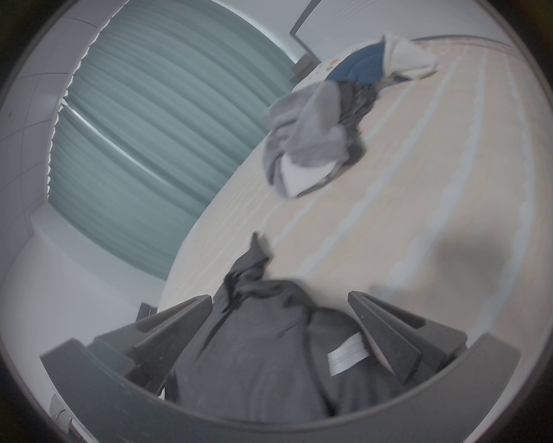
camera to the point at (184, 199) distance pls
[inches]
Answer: Roughly 55.3 in
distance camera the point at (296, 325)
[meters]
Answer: Roughly 0.128 m
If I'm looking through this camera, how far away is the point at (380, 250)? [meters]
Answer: Roughly 0.118 m
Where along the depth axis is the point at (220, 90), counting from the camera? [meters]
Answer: Roughly 0.986 m
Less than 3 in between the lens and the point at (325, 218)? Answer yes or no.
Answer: No
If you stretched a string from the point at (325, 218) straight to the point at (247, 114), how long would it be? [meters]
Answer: Roughly 1.394 m
